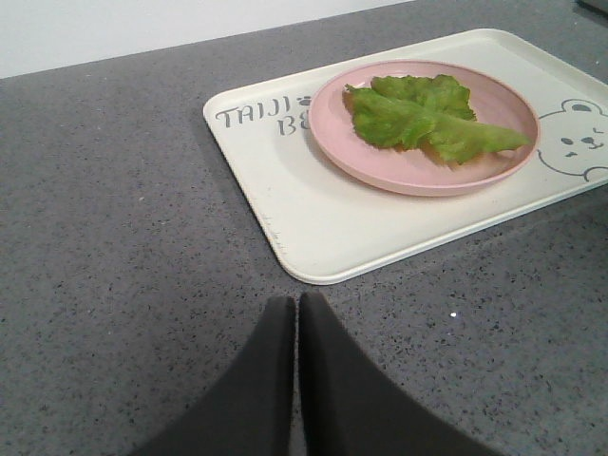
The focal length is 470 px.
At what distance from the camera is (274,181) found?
0.398 meters

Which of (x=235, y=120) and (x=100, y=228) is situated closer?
(x=100, y=228)

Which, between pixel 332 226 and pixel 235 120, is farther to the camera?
pixel 235 120

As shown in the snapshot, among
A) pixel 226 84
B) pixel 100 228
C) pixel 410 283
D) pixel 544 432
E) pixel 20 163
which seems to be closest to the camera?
pixel 544 432

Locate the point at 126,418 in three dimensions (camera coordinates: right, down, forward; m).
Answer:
(-0.091, 0.115, 0.258)

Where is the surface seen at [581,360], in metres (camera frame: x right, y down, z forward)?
(0.166, 0.088, 0.273)

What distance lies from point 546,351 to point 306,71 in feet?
1.174

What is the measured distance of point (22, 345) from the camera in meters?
0.295

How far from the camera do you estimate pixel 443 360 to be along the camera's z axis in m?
0.276

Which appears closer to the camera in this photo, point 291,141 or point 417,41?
point 291,141

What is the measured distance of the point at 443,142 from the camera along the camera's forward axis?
0.390m

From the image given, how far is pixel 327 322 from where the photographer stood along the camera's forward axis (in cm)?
9.9

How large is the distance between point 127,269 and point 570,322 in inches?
11.54

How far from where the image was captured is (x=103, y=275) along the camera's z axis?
33.2 cm

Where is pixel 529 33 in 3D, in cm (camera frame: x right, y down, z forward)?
(29.6, -21.9, 59.6)

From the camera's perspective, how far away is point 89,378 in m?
0.276

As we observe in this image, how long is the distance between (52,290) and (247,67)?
34.2 cm

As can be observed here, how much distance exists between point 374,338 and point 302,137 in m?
0.218

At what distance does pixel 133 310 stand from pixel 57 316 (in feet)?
0.161

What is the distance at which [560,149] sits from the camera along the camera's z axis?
0.416 metres

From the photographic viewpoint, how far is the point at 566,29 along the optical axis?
601mm

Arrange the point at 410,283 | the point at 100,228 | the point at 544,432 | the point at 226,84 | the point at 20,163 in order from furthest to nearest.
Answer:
the point at 226,84 > the point at 20,163 > the point at 100,228 > the point at 410,283 > the point at 544,432

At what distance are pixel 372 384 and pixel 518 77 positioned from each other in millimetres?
519
